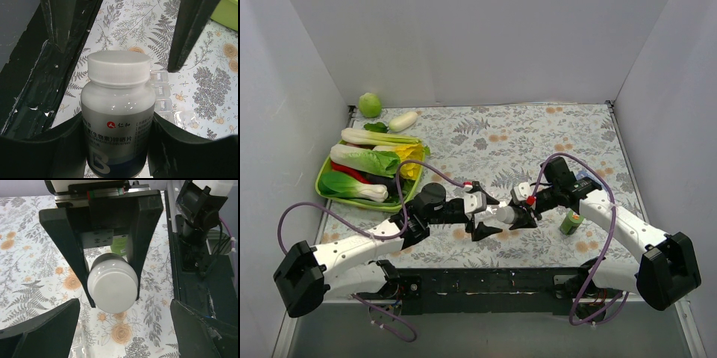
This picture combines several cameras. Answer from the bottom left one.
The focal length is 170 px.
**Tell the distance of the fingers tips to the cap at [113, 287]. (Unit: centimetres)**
2.0 cm

